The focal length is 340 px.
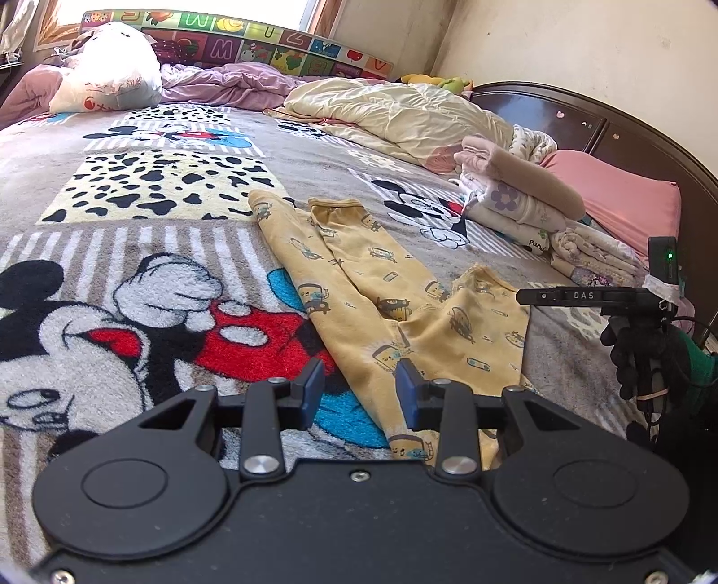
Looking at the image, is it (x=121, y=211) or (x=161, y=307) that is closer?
(x=161, y=307)

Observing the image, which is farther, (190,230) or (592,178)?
(592,178)

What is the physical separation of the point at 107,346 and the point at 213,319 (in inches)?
2.85

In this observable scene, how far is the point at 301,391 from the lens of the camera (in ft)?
0.325

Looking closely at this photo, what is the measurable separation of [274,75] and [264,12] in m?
0.578

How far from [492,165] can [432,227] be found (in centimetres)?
16.2

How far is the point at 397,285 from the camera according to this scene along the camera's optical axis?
0.291 m

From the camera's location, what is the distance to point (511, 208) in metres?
0.559

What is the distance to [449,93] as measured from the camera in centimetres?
104.1

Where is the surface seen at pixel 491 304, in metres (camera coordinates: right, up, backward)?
(0.137, -0.016, -0.333)

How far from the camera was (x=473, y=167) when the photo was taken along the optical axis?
0.593 metres

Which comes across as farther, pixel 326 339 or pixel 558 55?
pixel 558 55

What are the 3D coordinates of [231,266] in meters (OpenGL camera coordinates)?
(-0.103, 0.018, -0.251)

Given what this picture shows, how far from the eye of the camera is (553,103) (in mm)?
1108

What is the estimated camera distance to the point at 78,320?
0.152 metres

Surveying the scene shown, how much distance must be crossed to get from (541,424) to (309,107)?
1165mm

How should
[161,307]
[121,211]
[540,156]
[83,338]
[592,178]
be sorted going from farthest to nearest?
[540,156] > [592,178] > [121,211] > [161,307] > [83,338]

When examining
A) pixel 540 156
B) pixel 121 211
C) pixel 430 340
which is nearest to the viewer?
pixel 430 340

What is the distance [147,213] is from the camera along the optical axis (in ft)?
0.903

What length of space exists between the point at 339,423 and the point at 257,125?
880 mm

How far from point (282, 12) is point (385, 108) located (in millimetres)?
1079

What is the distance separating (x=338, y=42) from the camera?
1412mm

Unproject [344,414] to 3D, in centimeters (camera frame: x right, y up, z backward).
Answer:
(-0.9, -6.9, -17.7)
